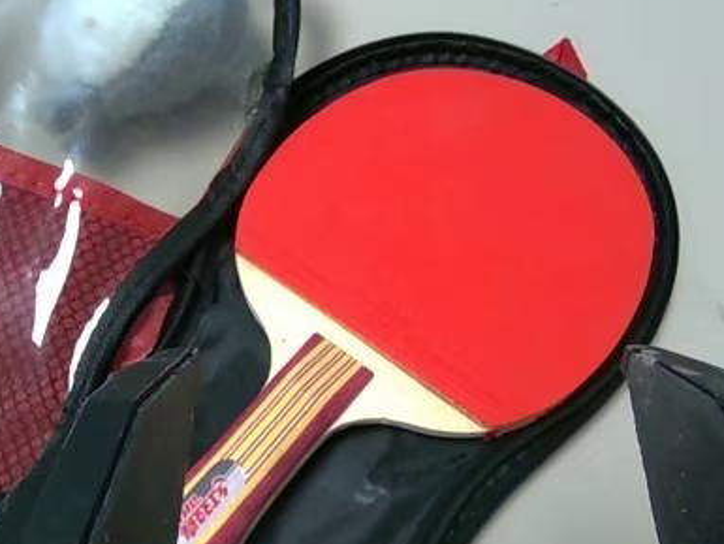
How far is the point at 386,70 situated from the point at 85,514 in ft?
0.83

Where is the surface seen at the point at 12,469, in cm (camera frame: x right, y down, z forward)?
(-10.6, 6.0, 21.8)

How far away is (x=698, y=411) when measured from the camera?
9.7cm

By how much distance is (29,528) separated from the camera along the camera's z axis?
0.08 metres

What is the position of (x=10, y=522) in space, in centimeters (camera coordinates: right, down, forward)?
(-3.8, 2.7, 7.8)

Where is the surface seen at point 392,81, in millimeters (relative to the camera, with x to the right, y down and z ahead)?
(12, -73, 295)

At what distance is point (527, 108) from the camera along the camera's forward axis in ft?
0.95

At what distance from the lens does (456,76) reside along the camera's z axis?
0.30m

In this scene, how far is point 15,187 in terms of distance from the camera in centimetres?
25.8

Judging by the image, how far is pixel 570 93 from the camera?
0.30 metres

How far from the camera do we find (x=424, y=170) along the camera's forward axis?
27.4cm

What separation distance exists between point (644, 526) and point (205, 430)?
140 mm

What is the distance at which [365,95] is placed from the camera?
0.955 ft

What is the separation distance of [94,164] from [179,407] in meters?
0.19

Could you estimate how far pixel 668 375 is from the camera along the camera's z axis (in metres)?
0.11
